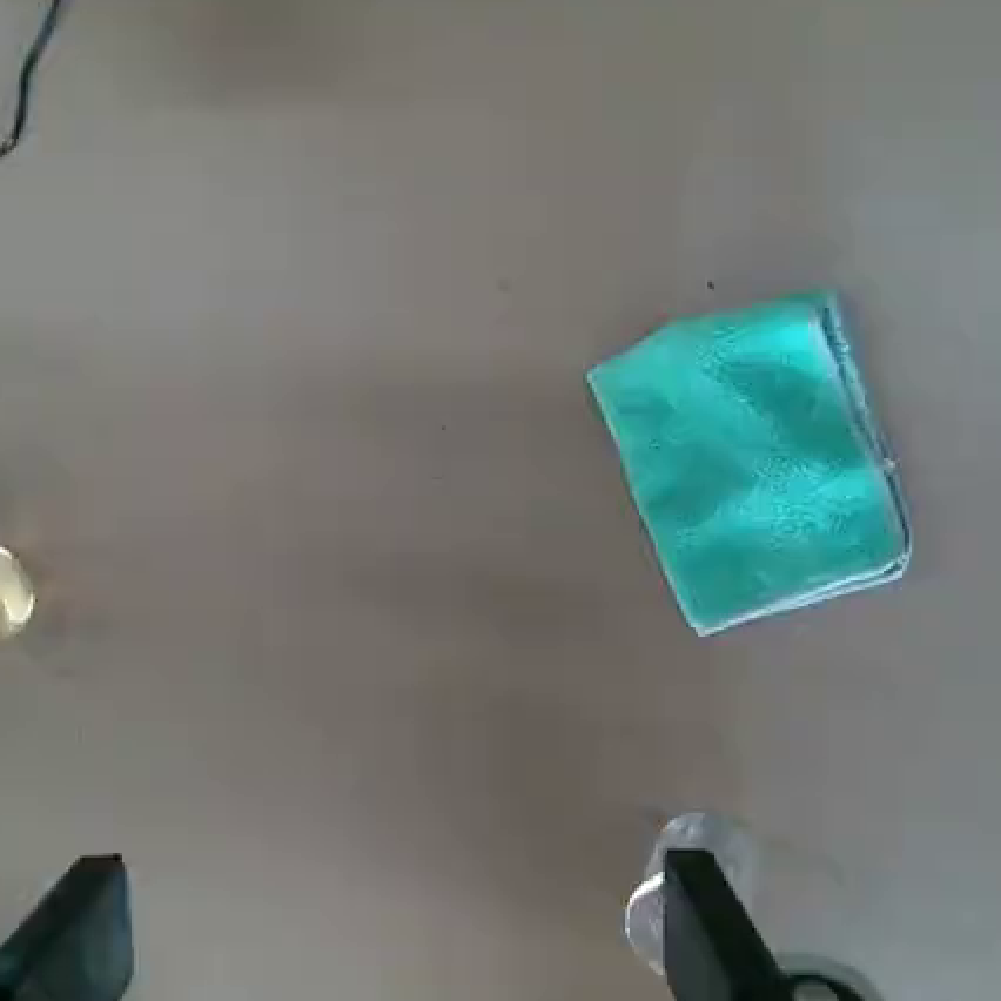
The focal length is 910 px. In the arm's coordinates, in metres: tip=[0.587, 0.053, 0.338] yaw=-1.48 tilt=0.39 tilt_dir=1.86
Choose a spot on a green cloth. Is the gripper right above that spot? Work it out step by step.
Green cloth: at (750, 449)
Going straight down, the gripper lands at: (686, 528)
Gap right in the picture ≈ 0.030 m
Gap up in the picture ≈ 0.039 m
Picture right, in the arm's axes = (cos(yaw), sin(yaw)) = (cos(-1.48), sin(-1.48)) = (0.091, -0.996)
Picture up, in the arm's axes = (-sin(yaw), cos(yaw)) = (0.996, 0.091)
Move = gap right × picture right + gap up × picture up = 0.030 × (0.091, -0.996) + 0.039 × (0.996, 0.091) = (0.042, -0.026) m
Target = tip + move = (0.587, 0.053) + (0.042, -0.026) = (0.629, 0.027) m
Distance to move = √(0.042² + (-0.026)²) = 0.049 m
Lined up (within 0.02 m)? 0.049 ≥ 0.02, so no
